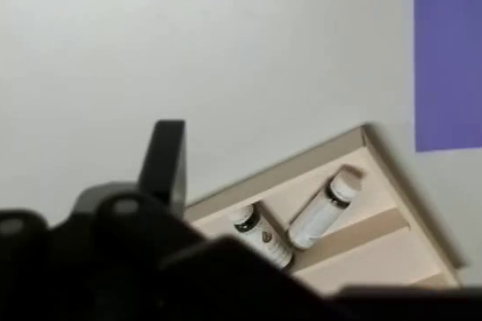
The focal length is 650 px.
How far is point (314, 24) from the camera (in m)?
0.460
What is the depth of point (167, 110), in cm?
50.2
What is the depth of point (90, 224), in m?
0.113
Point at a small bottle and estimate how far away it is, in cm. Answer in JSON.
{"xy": [315, 219], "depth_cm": 52.4}
